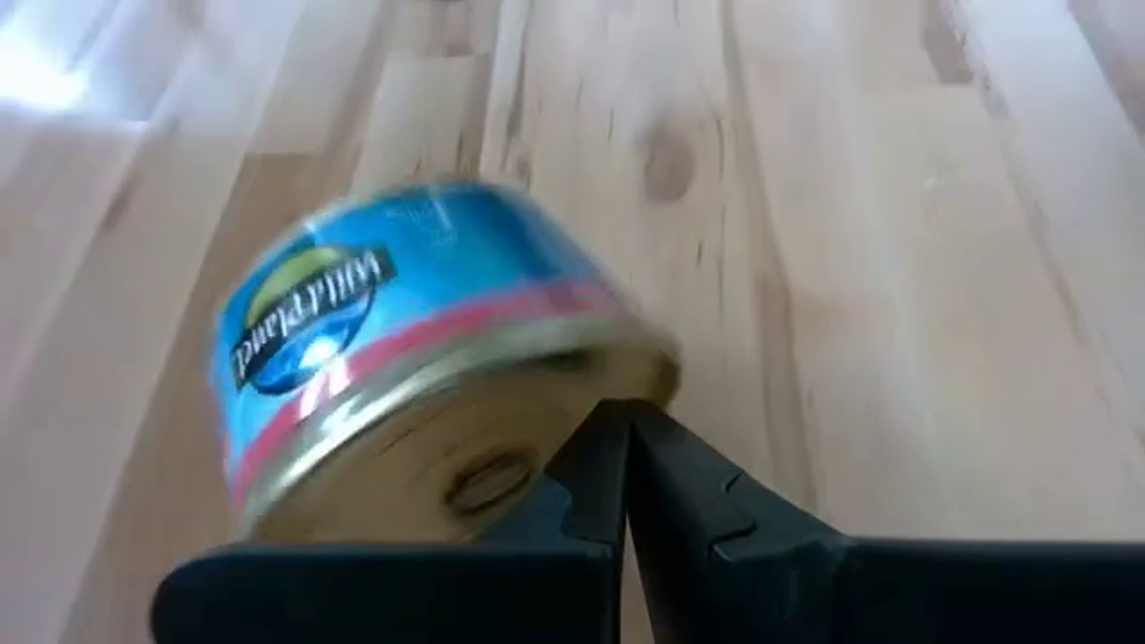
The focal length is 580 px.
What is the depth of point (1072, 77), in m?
0.20
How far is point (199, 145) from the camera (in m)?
0.21
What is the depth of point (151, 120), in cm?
22.3
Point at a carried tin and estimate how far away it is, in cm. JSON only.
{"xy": [432, 337], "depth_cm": 7.9}
